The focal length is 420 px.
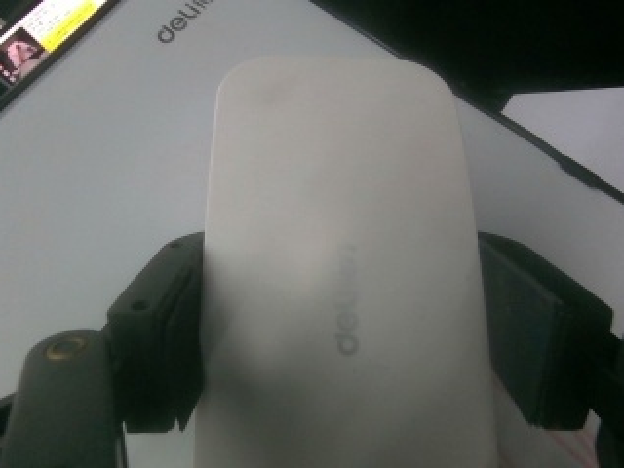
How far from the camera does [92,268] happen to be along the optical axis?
116 millimetres

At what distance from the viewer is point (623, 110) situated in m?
0.317

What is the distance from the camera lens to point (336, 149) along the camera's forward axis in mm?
97

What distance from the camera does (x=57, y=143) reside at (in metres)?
0.123

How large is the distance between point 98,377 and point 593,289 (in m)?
0.131

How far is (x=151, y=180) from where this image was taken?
0.405 ft

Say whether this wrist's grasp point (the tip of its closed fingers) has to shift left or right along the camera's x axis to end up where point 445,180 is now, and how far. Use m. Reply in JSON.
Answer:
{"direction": "right", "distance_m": 0.024}

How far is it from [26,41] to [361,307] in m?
1.594

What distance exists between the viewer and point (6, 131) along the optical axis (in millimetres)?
122

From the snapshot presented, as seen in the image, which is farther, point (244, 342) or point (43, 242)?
point (43, 242)

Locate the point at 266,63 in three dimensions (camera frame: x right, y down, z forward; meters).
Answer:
(-0.012, -0.043, 0.106)

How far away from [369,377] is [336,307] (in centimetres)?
1.5

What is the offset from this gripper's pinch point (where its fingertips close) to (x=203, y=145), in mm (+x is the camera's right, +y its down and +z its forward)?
(-39, -34, 13)

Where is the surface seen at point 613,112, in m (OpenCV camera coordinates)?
(0.225, -0.091, 0.321)

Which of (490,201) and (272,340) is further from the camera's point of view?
(490,201)

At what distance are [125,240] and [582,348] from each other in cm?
11.0

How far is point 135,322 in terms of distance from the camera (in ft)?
0.216

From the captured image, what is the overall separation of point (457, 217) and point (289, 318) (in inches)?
1.70

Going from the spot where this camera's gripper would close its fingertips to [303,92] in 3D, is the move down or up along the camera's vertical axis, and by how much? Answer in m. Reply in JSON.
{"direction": "up", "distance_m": 0.042}

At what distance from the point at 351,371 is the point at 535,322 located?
0.113ft

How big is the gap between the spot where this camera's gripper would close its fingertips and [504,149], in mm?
66

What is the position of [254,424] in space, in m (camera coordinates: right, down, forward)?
(-0.011, 0.037, 0.081)

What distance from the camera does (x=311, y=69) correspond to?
10.6cm

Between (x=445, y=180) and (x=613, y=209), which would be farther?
(x=613, y=209)

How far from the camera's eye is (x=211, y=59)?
132mm
